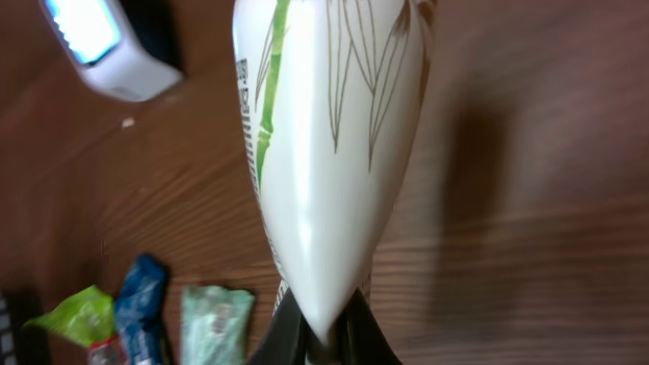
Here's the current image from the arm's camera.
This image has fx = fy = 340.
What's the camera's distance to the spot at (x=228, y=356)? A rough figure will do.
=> 32 centimeters.
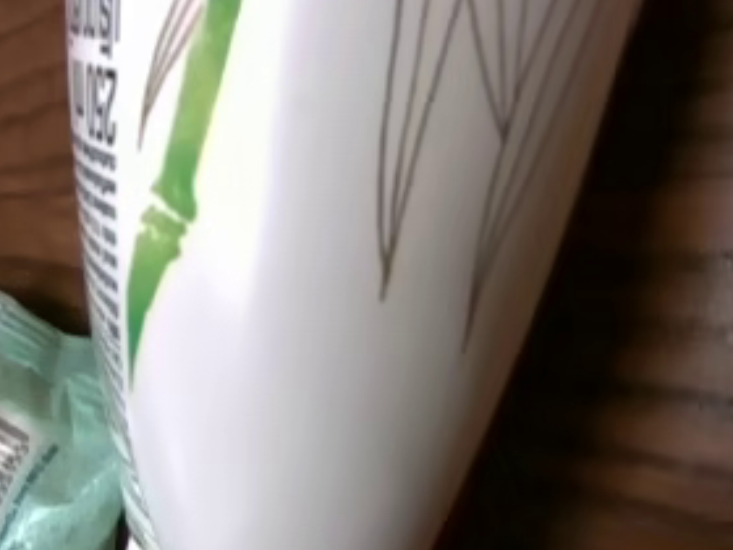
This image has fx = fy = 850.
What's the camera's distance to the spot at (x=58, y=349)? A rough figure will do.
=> 14 centimeters.
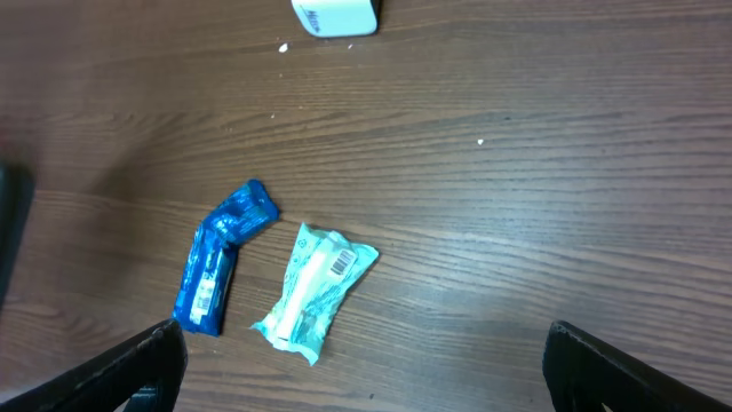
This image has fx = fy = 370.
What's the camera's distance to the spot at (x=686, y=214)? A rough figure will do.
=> 29 centimeters.
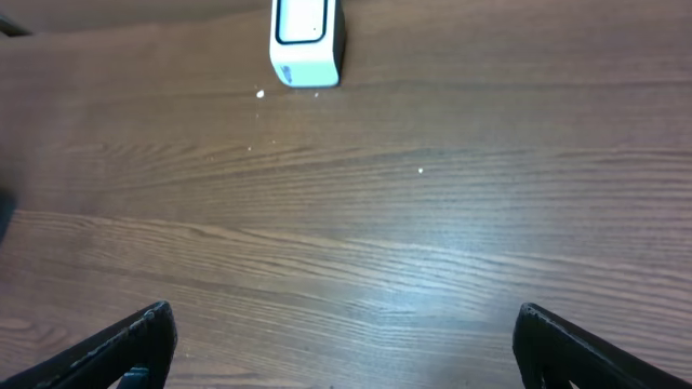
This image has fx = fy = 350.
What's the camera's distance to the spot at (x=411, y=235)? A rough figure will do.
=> 40 centimeters.
